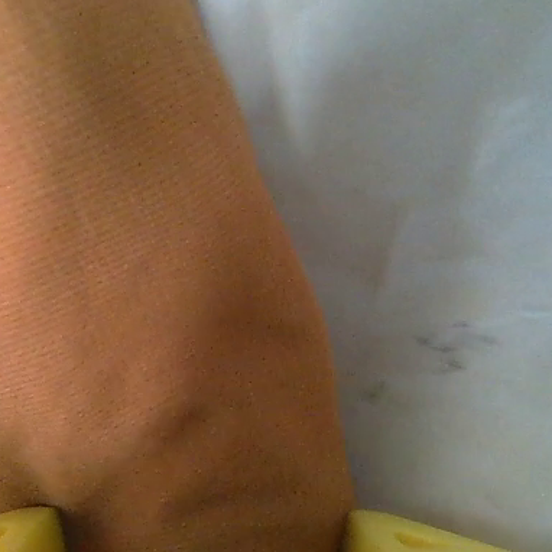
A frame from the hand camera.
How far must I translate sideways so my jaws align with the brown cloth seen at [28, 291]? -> left: 2.4 cm
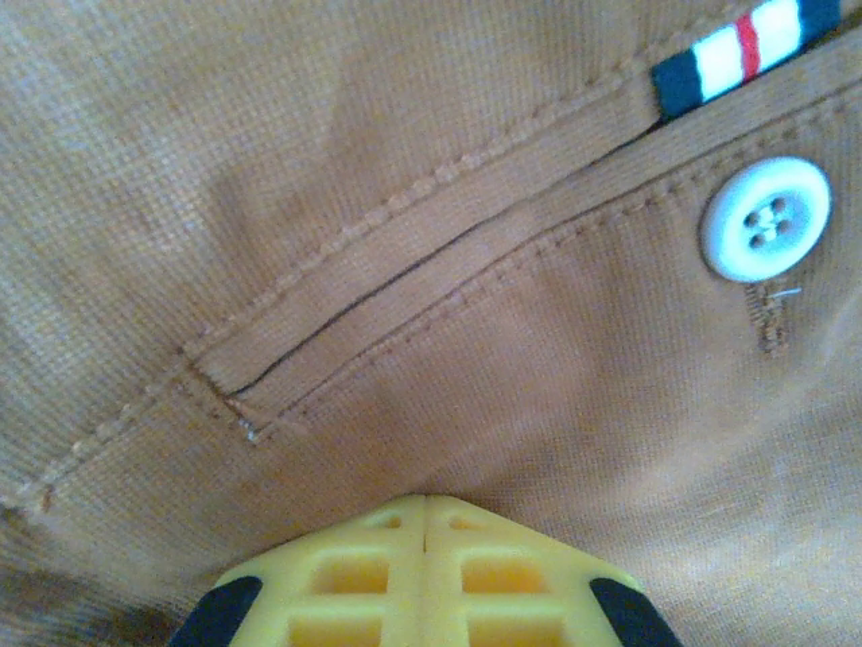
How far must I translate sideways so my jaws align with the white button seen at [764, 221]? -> right: 4.5 cm
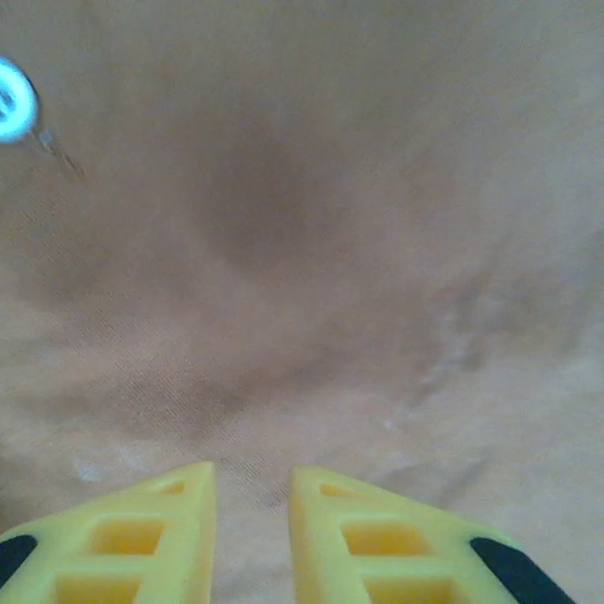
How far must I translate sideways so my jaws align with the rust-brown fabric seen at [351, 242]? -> right: 2.5 cm
